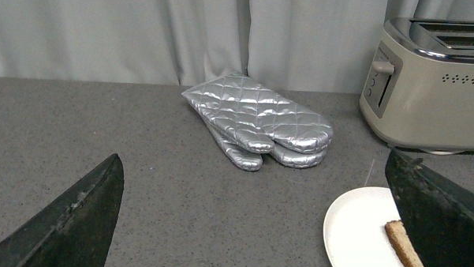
Q: Going 9 cm along the direction the fingers point: short of the bread seen at (393, 228) still? True or false?
A: True
Q: I need to center on the bread seen at (393, 228). Shift left or right? Use a full sentence.
A: The side of the gripper that the bread seen at (393, 228) is on is the right.
Q: How much up or down, in end-effector terms, separates the jaws' aim from the bread seen at (393, 228)? In cm, please. No need to be exact. Use a full sentence.
A: To line the gripper up with the bread seen at (393, 228) in its own frame, it must move 26 cm down.
